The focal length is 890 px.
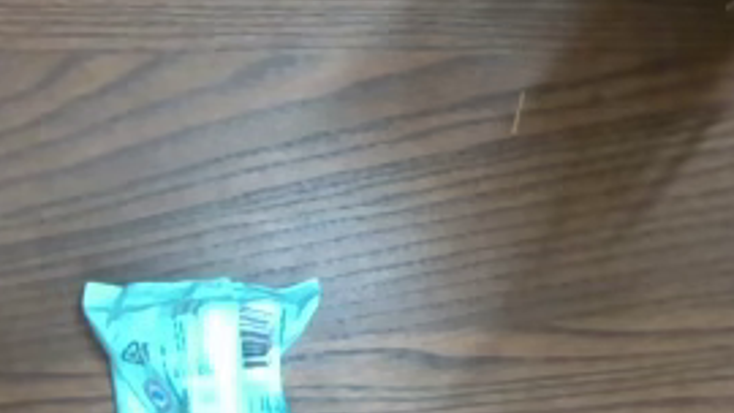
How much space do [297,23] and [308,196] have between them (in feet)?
0.244

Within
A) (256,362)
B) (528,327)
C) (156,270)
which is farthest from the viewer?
(528,327)

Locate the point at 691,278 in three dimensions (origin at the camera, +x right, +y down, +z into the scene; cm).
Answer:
(14.8, 3.3, 39.7)

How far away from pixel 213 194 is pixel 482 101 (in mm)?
124

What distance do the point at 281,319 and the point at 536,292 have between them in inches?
4.62

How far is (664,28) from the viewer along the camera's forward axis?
417 millimetres

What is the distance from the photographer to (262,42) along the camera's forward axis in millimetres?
371

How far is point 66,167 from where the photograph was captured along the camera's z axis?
344 millimetres

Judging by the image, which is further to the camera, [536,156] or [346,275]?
[536,156]

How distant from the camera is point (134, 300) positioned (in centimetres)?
32.5

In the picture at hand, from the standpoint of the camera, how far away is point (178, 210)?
35.0 cm

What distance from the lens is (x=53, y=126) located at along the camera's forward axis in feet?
1.133

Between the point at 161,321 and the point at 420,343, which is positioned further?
the point at 420,343

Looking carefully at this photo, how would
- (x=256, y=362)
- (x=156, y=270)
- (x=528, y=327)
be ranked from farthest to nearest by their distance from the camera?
(x=528, y=327) > (x=156, y=270) > (x=256, y=362)

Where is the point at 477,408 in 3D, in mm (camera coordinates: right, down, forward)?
(46, 84, 362)

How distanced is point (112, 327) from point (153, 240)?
0.137ft

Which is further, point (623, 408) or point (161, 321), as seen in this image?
point (623, 408)

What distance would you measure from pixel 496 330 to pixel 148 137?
0.533 ft

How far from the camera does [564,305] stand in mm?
380

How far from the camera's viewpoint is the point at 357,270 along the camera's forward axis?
0.362 metres

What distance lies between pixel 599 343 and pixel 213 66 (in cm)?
20.2

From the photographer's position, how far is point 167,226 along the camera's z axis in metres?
0.348

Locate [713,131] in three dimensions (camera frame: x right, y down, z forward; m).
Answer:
(0.163, -0.035, 0.413)
